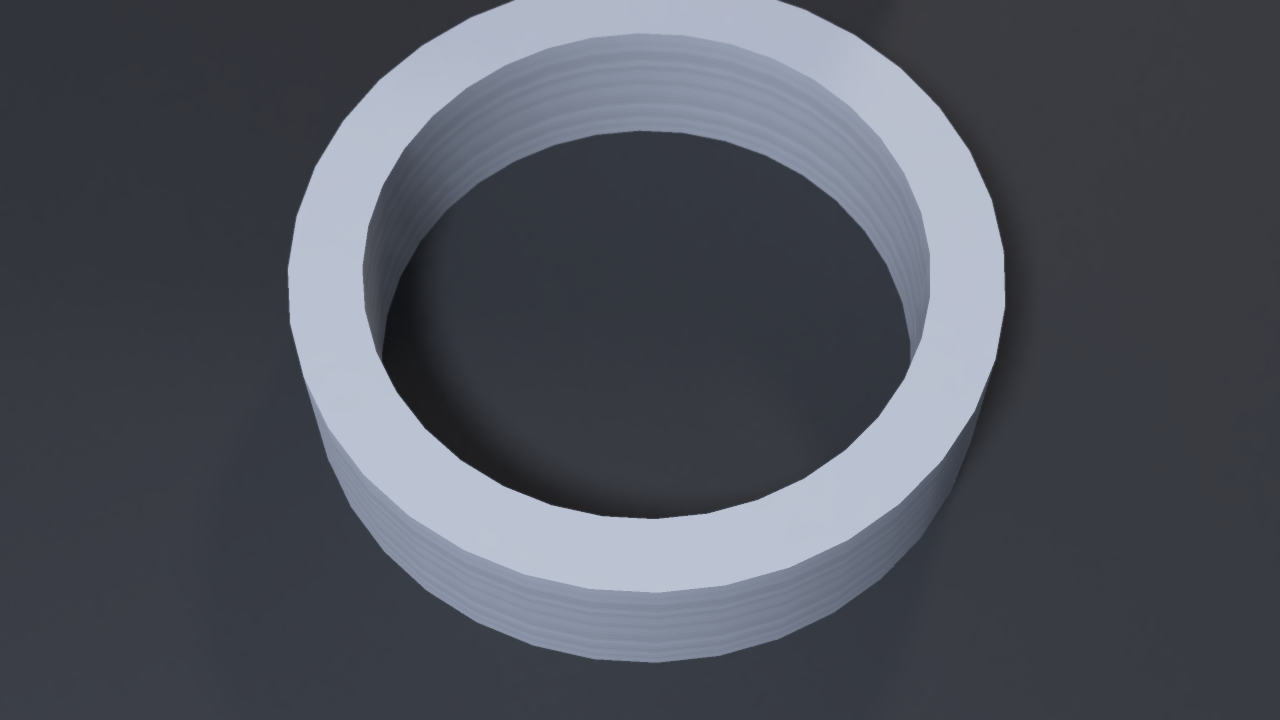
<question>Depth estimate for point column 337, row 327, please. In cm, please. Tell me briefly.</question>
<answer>Point column 337, row 327 lies at roughly 27.8 centimetres from the camera.</answer>
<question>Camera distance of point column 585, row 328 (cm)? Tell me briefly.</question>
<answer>In this image, the depth of point column 585, row 328 is roughly 30.6 centimetres.</answer>
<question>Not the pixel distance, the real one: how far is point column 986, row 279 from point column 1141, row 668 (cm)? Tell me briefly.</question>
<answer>Taking depth into account, point column 986, row 279 and point column 1141, row 668 are 5.5 centimetres apart.</answer>
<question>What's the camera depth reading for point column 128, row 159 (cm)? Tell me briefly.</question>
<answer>The camera sees point column 128, row 159 at a depth of 32.0 centimetres.</answer>
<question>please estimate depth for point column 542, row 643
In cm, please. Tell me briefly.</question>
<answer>Point column 542, row 643 has a depth from the camera of 28.1 centimetres.</answer>
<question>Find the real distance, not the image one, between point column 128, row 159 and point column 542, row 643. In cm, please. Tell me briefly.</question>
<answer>Point column 128, row 159 and point column 542, row 643 are 10.2 centimetres apart.</answer>
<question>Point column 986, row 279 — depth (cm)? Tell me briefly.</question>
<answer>From the viewpoint of this photo, point column 986, row 279 is 28.2 centimetres away.</answer>
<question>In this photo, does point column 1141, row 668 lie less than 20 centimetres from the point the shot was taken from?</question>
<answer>no</answer>
